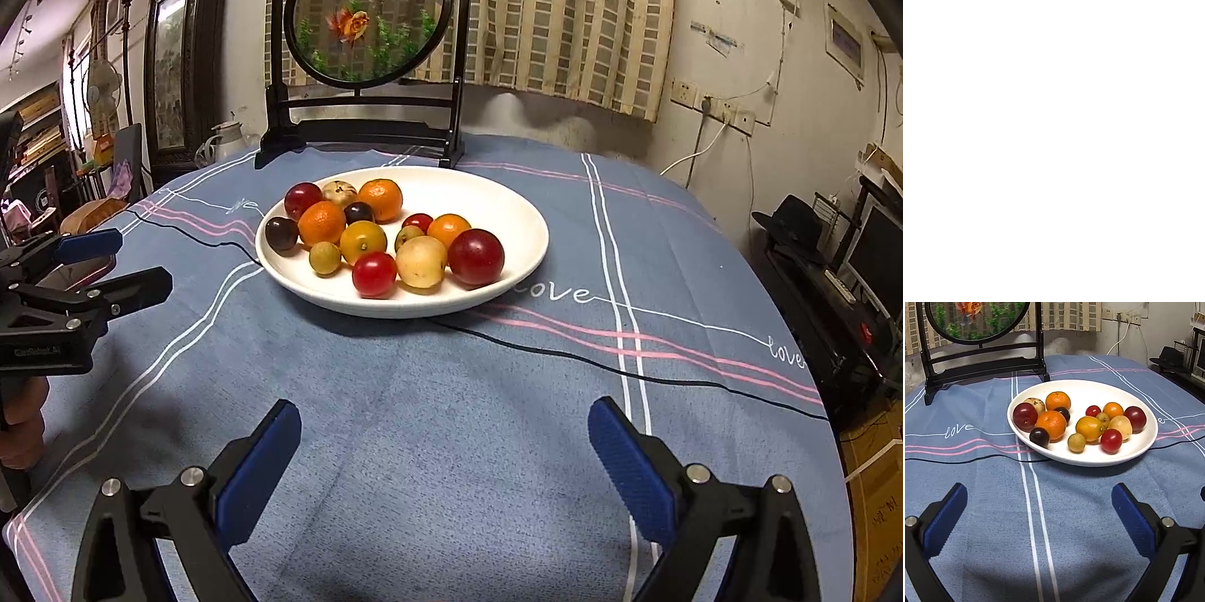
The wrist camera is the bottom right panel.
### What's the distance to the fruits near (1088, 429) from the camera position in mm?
246 mm

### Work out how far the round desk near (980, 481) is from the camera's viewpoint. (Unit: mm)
212 mm

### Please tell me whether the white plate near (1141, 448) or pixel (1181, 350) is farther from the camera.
pixel (1181, 350)

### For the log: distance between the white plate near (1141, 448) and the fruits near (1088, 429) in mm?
80 mm

